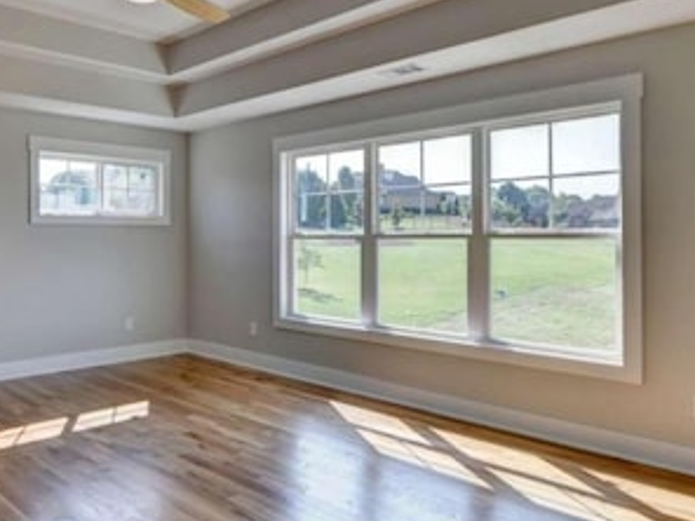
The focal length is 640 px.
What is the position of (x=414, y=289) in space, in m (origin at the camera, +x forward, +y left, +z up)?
(5.05, -0.44, -0.21)

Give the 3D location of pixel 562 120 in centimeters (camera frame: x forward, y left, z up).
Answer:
(434, -126, 88)

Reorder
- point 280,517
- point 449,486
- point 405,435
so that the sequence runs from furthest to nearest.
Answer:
point 405,435 > point 449,486 > point 280,517

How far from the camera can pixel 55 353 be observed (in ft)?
17.5

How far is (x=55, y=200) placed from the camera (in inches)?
209

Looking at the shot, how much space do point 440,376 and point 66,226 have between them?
3390 millimetres

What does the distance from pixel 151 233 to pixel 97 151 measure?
3.37 feet

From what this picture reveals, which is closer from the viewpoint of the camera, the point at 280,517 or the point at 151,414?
the point at 280,517

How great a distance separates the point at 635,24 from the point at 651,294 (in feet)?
4.83

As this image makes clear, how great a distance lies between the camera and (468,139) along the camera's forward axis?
4729 mm

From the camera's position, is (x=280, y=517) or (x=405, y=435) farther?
(x=405, y=435)

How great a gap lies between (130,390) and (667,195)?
3.80 meters

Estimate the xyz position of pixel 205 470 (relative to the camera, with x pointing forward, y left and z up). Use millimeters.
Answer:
(3380, 776, -1123)

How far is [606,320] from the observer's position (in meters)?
4.25

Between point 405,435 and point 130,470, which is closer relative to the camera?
point 130,470

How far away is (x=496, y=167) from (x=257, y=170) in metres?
2.21

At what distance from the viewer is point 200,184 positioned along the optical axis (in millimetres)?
6382

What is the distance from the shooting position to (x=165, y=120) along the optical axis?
5.70 metres

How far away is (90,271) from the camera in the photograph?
561 cm

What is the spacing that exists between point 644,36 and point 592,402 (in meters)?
2.10

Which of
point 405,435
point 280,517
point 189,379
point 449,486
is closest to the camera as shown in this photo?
point 280,517

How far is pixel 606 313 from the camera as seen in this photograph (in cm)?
425

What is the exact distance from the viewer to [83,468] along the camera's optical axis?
3.26 m
